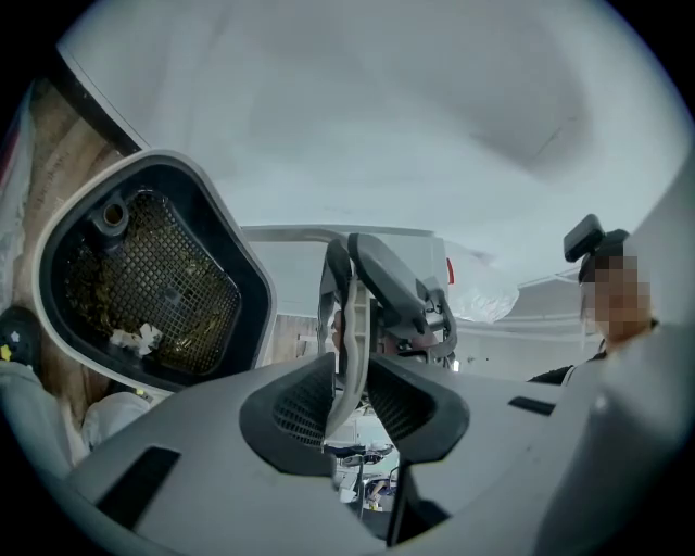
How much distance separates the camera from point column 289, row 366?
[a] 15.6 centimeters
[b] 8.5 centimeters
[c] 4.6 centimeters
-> b
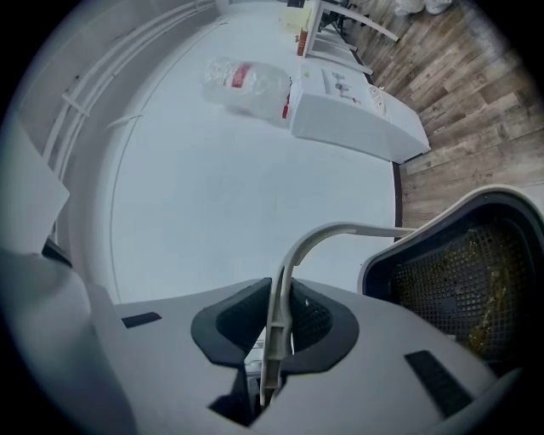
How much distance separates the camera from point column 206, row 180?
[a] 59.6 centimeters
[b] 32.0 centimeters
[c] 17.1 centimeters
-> a
